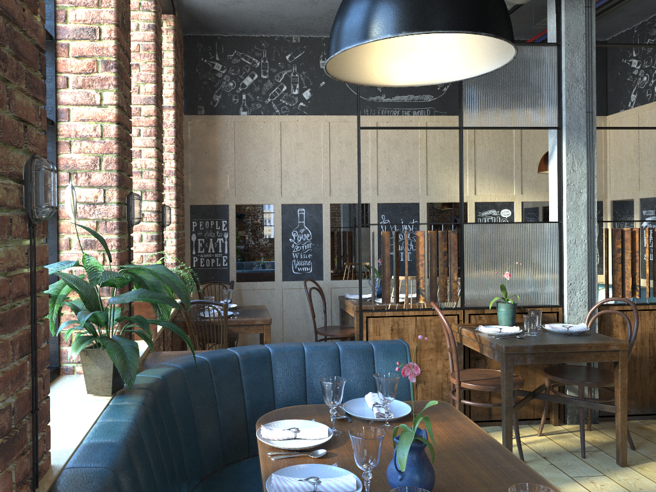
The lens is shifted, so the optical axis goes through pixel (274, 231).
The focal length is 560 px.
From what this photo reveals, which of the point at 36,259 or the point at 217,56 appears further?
the point at 217,56

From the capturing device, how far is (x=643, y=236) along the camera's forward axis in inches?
211

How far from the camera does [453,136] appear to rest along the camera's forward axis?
5.73m

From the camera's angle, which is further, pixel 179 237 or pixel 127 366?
pixel 179 237

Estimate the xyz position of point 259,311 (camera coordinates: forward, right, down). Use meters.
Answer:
(4.65, -0.12, 0.66)

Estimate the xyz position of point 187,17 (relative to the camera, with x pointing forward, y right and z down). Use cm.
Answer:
(510, -79, -193)

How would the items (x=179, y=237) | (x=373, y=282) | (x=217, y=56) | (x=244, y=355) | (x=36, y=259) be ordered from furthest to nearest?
(x=217, y=56)
(x=179, y=237)
(x=373, y=282)
(x=244, y=355)
(x=36, y=259)

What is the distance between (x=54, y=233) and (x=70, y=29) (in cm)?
83

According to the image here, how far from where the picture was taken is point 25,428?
1.23 metres

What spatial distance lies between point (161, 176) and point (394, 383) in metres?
2.21

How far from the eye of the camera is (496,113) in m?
3.97

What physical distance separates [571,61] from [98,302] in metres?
3.61

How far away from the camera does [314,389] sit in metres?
2.70

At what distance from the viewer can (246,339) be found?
5.58 metres

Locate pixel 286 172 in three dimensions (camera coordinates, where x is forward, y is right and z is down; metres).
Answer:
(5.60, 0.12, -0.59)

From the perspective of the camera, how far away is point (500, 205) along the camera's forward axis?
5771 millimetres

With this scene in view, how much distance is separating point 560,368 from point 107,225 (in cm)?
311

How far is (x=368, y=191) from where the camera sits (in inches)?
223

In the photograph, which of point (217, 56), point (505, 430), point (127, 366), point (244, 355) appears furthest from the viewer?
point (217, 56)

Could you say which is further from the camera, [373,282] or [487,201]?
[487,201]

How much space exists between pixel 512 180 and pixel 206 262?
10.6 ft

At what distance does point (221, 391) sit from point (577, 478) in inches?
82.7

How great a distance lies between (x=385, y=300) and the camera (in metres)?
3.90
